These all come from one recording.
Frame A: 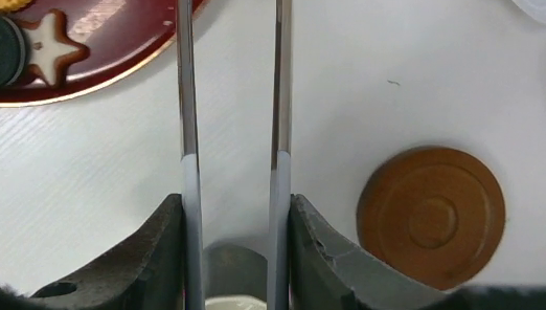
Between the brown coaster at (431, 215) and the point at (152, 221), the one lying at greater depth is the brown coaster at (431, 215).
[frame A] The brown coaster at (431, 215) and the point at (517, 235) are 77 millimeters apart.
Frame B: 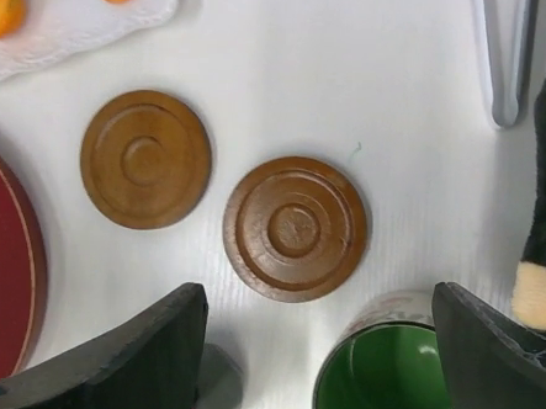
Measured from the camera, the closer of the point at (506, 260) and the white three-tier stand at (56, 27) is the point at (506, 260).
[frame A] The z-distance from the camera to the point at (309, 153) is 325 millimeters.
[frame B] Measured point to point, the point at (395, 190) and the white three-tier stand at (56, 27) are 305 millimeters apart.
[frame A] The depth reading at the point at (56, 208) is 304 millimeters.
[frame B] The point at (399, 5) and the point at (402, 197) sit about 140 millimeters from each other.
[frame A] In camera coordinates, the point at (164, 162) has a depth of 310 millimeters.
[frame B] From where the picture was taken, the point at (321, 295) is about 392 millimeters away.
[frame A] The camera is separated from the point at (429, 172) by 330 millimeters.
